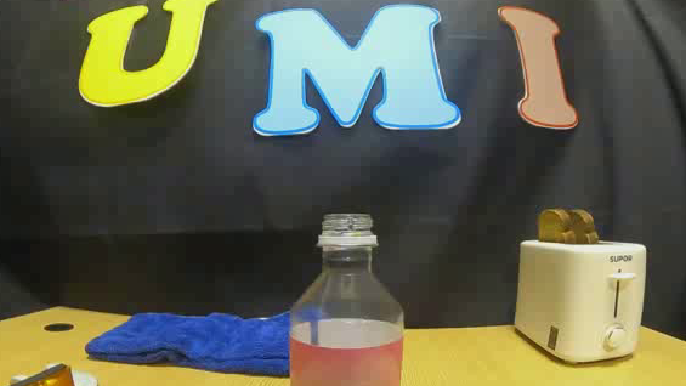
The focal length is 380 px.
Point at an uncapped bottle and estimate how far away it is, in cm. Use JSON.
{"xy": [346, 379], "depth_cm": 16.1}
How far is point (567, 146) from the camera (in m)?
0.560
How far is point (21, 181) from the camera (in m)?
0.702
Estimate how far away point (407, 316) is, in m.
0.631
